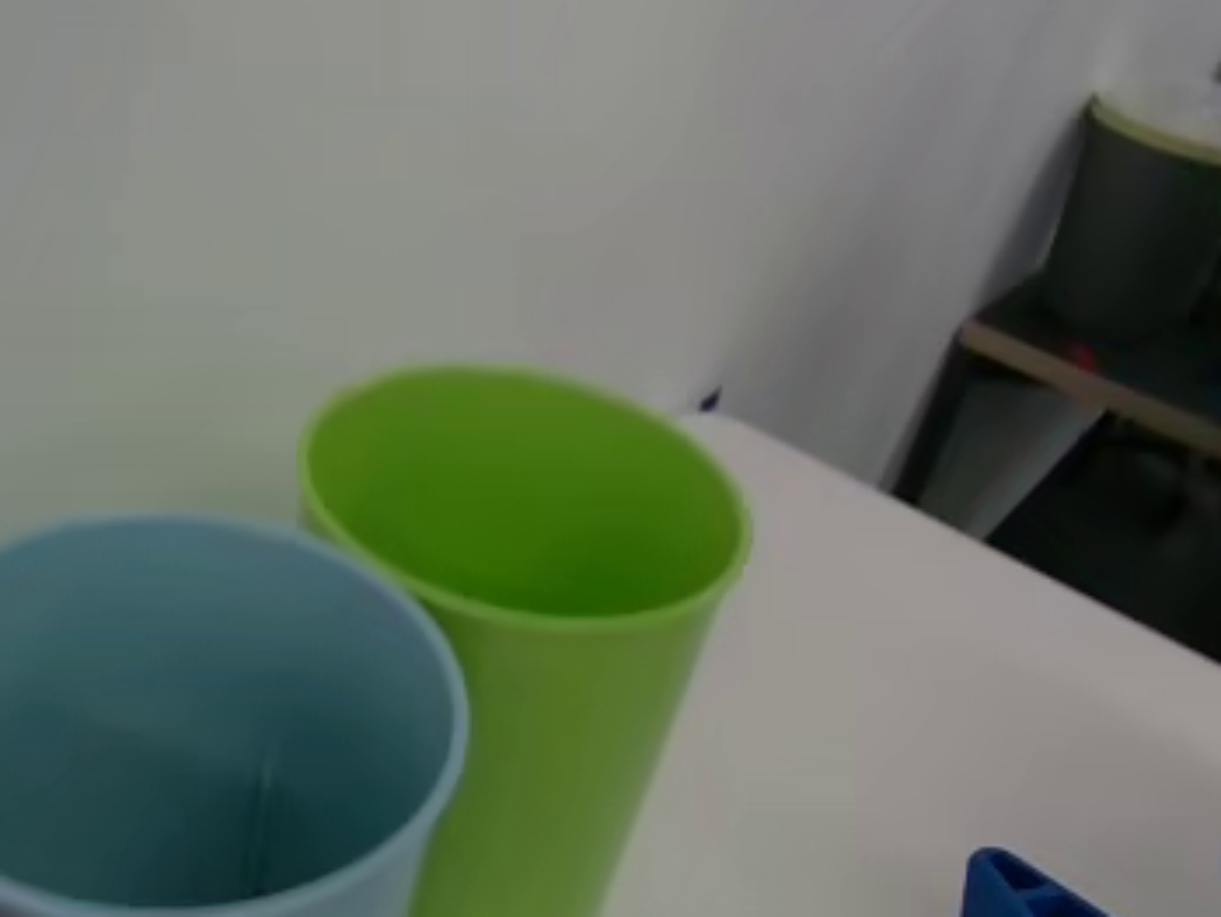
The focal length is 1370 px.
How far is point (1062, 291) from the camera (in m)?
1.62
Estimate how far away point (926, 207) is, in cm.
123.6
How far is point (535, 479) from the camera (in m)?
0.58
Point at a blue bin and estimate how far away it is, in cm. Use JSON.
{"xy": [183, 845], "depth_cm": 51.7}
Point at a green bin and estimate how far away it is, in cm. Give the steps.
Location: (577, 573)
Opposite edges: (501, 372), (596, 911)
Apparent span = sqrt((596 - 501)**2 + (911 - 372)**2) = 547 px
True span ~ 22.3 cm
Distance = focal length * true span / apparent span = 1370 * 22.3 / 547 = 55.9 cm
